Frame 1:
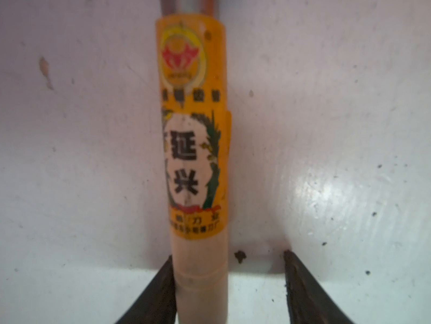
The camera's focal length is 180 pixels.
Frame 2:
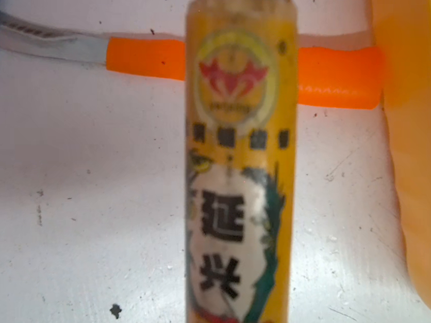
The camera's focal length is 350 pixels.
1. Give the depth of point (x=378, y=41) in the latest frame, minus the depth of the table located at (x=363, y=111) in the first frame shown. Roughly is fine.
0.13 m
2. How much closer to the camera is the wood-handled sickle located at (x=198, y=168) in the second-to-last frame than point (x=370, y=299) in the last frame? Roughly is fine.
0.16 m
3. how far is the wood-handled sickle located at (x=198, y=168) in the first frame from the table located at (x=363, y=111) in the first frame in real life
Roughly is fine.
0.06 m
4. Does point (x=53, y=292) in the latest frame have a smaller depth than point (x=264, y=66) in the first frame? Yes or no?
no
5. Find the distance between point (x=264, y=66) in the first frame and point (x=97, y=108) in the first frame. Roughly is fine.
0.07 m
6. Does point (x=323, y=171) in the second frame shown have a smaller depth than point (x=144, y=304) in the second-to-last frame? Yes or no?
no
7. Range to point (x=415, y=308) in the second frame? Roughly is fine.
0.22 m
